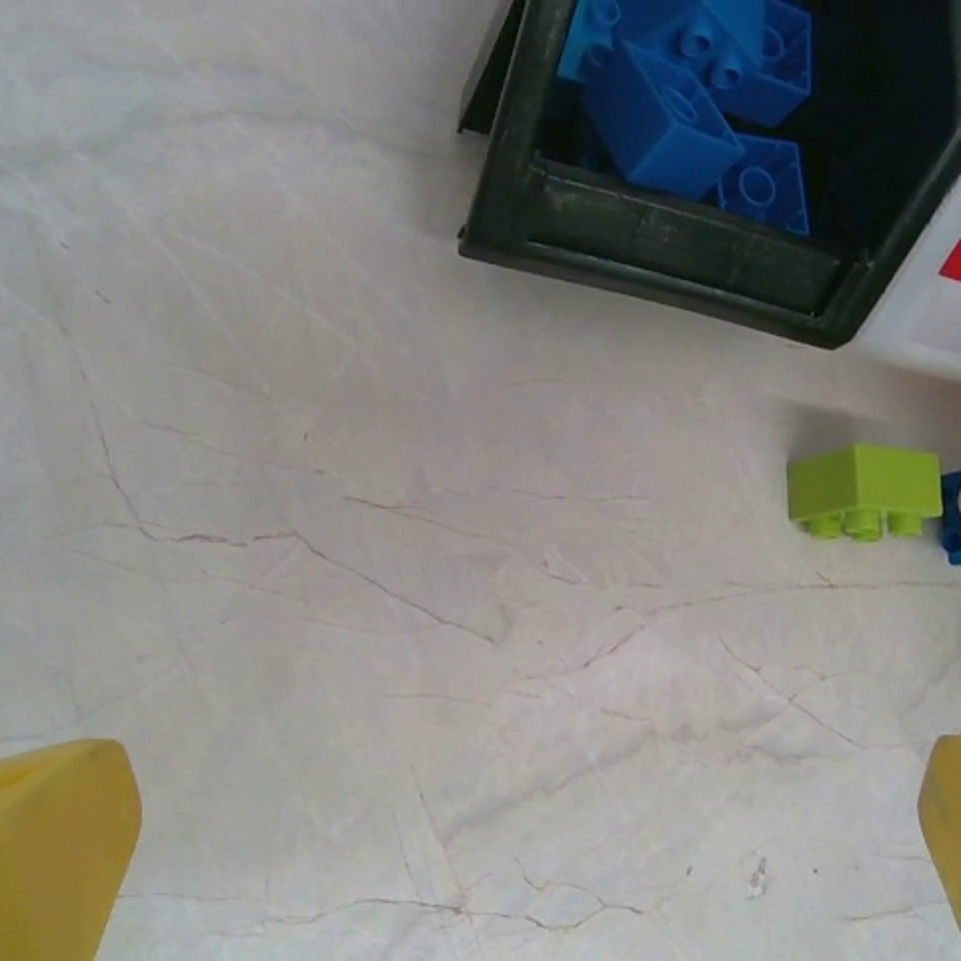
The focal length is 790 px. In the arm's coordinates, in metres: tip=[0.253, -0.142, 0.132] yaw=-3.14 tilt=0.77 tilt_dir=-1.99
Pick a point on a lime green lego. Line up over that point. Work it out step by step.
Lime green lego: pixel (863, 489)
Going straight down, the gripper lands at: (357, 721)
Error right in the image ≈ 0.134 m
Error up in the image ≈ 0.062 m
Image right, in the arm's axes = (cos(yaw), sin(yaw)) = (cos(-3.14), sin(-3.14)) = (-1.000, -0.002)
Image up, in the arm's axes = (-sin(yaw), cos(yaw)) = (0.002, -1.000)
Move = error right × image right + error up × image up = 0.134 × (-1.000, -0.002) + 0.062 × (0.002, -1.000) = (-0.134, -0.062) m
Target = tip + move = (0.253, -0.142) + (-0.134, -0.062) = (0.119, -0.204) m
Length of the move = √((-0.134)² + (-0.062)²) = 0.148 m
Lined up before the move (within 0.02 m)? 0.148 ≥ 0.02, so no
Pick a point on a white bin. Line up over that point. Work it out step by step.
White bin: pixel (947, 329)
Going straight down, the gripper lands at: (357, 721)
Error right in the image ≈ 0.159 m
Error up in the image ≈ 0.109 m
Image right, in the arm's axes = (cos(yaw), sin(yaw)) = (cos(-3.14), sin(-3.14)) = (-1.000, -0.002)
Image up, in the arm's axes = (-sin(yaw), cos(yaw)) = (0.002, -1.000)
Move = error right × image right + error up × image up = 0.159 × (-1.000, -0.002) + 0.109 × (0.002, -1.000) = (-0.159, -0.109) m
Target = tip + move = (0.253, -0.142) + (-0.159, -0.109) = (0.094, -0.251) m
Length of the move = √((-0.159)² + (-0.109)²) = 0.193 m
Lined up before the move (within 0.02 m)? 0.193 ≥ 0.02, so no
